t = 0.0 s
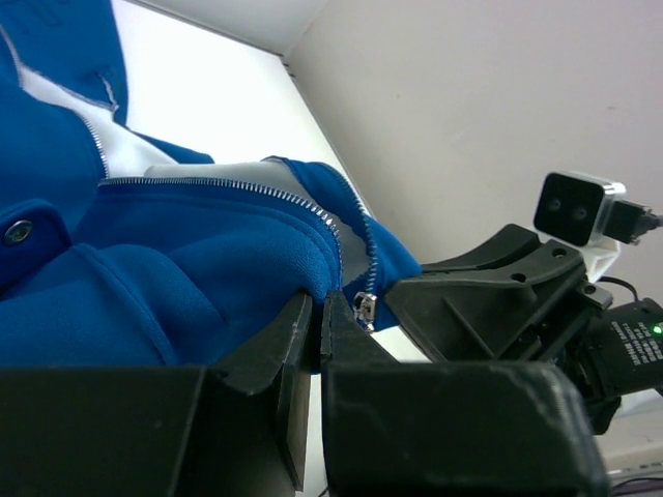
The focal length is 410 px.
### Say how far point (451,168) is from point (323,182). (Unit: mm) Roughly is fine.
719 mm

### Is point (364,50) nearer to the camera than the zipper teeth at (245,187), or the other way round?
the zipper teeth at (245,187)

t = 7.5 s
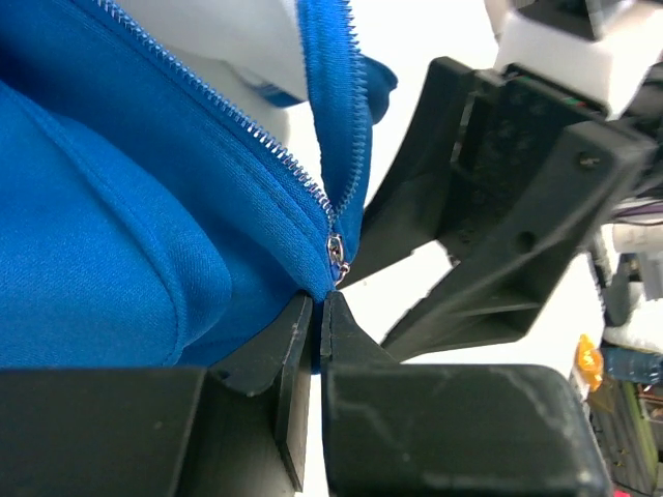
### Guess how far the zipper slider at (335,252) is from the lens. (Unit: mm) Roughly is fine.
145 mm

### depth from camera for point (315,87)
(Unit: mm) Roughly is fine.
124 mm

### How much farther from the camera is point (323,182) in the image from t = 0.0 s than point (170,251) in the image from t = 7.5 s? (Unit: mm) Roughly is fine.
41 mm

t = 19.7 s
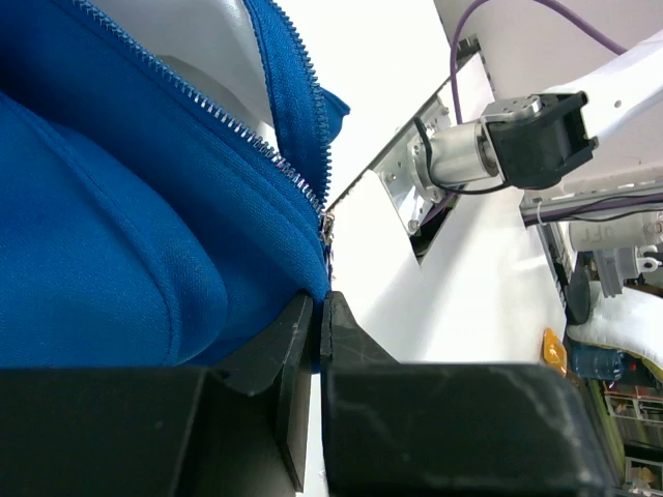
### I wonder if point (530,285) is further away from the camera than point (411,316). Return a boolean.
true

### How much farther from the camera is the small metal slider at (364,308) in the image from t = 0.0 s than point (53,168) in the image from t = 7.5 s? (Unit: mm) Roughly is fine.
51 mm

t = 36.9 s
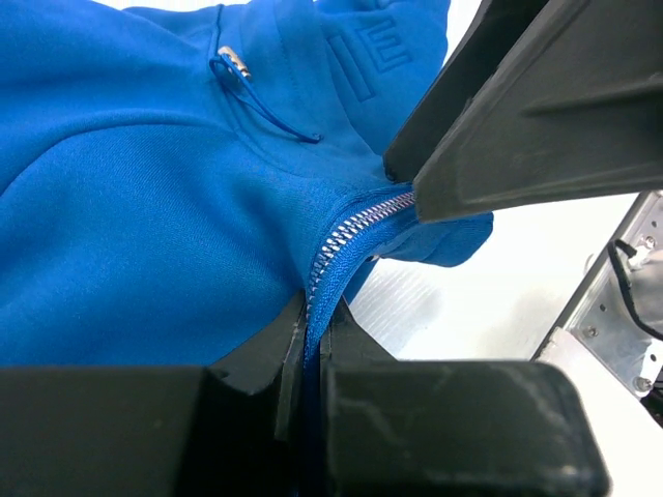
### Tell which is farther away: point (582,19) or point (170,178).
point (170,178)

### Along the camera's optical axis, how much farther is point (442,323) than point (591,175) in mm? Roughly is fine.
216 mm

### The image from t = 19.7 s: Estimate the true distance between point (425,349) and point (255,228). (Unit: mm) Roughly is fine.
364 mm

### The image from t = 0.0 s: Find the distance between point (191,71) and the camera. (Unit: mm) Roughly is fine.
652 mm

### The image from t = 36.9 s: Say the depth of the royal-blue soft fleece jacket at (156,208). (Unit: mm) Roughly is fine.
184 mm

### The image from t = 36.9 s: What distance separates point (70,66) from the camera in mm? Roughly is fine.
201 mm

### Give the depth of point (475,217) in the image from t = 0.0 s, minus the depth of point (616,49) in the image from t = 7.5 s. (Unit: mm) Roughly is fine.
670 mm

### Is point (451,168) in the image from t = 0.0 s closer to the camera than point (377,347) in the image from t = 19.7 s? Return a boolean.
false

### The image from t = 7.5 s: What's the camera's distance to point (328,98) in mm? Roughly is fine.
125 mm

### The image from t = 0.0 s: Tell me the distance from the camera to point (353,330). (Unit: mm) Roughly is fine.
101 mm

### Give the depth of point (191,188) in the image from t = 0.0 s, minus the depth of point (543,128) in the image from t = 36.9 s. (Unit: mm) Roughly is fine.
66 mm

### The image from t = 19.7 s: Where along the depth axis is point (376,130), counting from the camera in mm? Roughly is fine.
442 mm

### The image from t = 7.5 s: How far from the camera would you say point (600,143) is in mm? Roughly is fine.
135 mm

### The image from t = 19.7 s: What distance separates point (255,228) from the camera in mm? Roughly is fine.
136 mm

